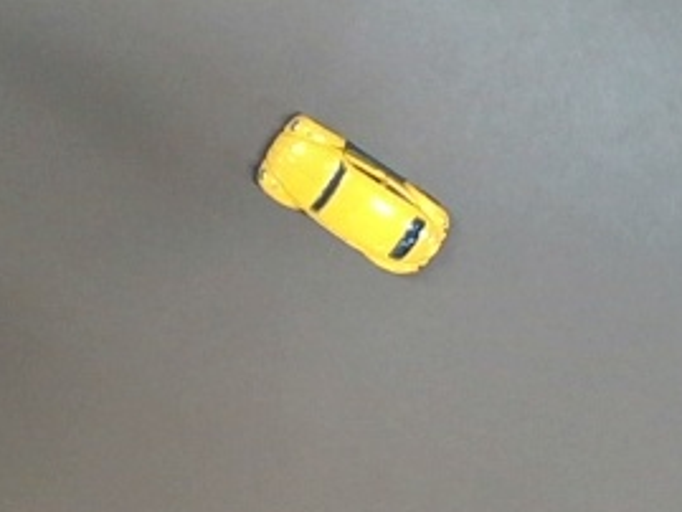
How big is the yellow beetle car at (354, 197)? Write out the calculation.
Physical size ~ 10.1 cm
Endpoints: (273, 145), (437, 251)
Size in pixels = sqrt((437 - 273)**2 + (251 - 145)**2) = 195 px
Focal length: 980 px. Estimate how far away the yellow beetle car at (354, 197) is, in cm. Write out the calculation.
Depth = focal length * physical size / size in pixels = 980 * 10.1 / 195 = 50.8 cm
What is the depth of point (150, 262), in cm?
54.5
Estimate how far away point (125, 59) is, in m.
0.523
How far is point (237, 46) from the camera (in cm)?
52.1
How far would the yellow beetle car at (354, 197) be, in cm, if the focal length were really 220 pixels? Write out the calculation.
Depth = focal length * physical size / size in pixels = 220 * 10.1 / 195 = 11.4 cm
